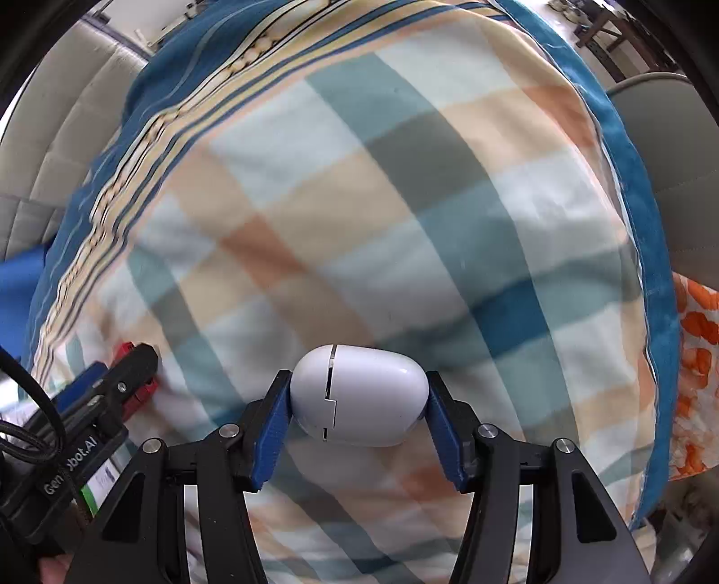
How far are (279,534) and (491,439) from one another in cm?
17.4

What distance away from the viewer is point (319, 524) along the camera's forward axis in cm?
13.4

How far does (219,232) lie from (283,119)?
6.1 centimetres

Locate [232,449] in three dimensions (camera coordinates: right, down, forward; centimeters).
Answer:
(-3.6, 4.1, 6.6)

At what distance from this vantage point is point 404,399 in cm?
9.5

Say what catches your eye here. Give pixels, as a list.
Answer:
- orange-and-white patterned cloth (694, 382)
- grey cushion (669, 179)

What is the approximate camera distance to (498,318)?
0.100m

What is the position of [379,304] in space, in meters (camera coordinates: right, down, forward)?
(0.009, 0.000, 0.107)

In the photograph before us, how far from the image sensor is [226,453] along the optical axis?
0.062 m

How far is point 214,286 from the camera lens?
0.116m

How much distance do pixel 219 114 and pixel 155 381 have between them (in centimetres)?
15.8

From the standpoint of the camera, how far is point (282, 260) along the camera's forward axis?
0.112 metres

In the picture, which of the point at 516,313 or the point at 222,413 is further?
the point at 222,413

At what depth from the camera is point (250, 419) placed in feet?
0.261

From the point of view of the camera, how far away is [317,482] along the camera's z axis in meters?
0.127

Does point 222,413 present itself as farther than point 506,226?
Yes

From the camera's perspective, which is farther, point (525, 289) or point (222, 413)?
point (222, 413)

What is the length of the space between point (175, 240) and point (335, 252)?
0.086m
